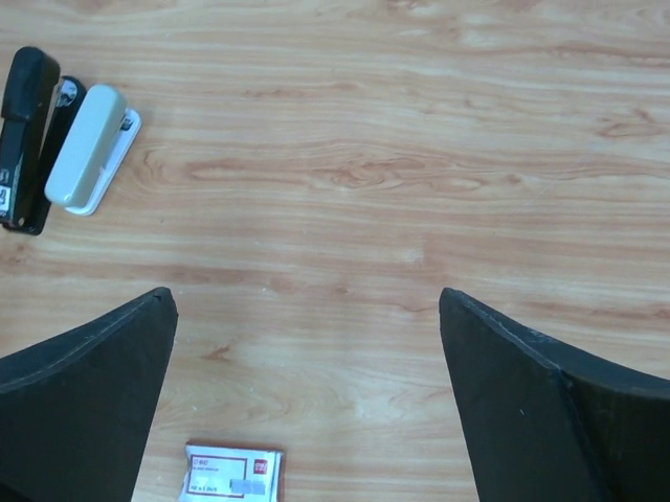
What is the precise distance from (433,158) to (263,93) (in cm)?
16.7

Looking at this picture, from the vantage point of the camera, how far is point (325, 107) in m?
0.411

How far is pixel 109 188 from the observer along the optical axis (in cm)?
38.2

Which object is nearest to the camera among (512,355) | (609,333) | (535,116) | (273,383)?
(512,355)

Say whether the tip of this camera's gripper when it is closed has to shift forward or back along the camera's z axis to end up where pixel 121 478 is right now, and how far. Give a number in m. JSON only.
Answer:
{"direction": "back", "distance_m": 0.042}

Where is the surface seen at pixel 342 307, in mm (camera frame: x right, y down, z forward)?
(6, 46, 368)

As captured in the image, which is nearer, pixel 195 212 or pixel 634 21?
pixel 195 212

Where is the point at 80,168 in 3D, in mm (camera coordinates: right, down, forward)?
(-202, -65, 342)

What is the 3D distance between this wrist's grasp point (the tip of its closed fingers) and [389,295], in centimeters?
23.2

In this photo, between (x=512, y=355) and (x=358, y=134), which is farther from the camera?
(x=358, y=134)

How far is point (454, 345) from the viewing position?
0.137 m

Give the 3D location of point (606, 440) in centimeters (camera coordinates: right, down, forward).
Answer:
(4.0, 2.8, 6.9)

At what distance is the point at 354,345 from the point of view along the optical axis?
14.20 inches

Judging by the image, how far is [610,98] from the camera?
1.404 ft

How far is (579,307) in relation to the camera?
378mm

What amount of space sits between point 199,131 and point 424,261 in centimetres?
23.1

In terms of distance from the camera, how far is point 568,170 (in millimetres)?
408

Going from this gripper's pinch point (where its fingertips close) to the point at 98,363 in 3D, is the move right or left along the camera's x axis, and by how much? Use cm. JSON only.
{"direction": "left", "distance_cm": 3.6}

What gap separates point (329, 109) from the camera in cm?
41.1

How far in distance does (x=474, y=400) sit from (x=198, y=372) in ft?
0.902

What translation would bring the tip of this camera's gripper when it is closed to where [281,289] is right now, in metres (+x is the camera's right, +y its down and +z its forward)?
(-0.030, 0.014, 0.220)

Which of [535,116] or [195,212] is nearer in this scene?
[195,212]

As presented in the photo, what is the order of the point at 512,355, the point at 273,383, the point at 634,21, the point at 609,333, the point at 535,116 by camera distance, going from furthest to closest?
the point at 634,21, the point at 535,116, the point at 609,333, the point at 273,383, the point at 512,355

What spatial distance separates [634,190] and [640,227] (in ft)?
0.110

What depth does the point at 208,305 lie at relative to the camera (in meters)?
0.362

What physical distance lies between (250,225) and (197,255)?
52 mm

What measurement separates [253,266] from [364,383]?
130mm
